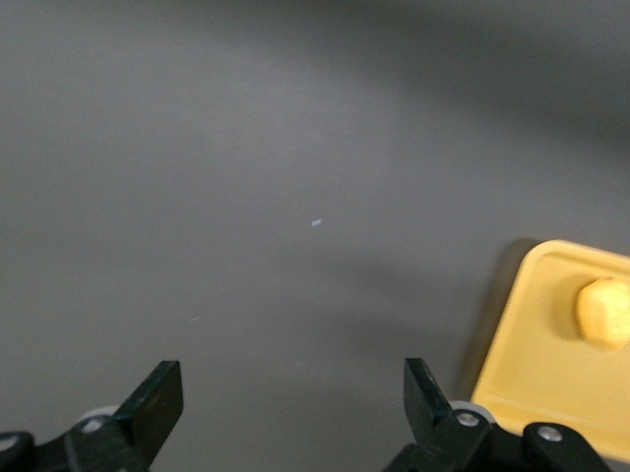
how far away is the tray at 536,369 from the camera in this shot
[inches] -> About 20.4 inches.
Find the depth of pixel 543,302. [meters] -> Pixel 543,302 sits about 0.501 meters away.
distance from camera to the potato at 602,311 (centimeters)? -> Roughly 47.2 centimeters.
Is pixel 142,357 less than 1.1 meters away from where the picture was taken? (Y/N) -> Y.
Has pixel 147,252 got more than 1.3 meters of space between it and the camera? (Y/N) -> N.
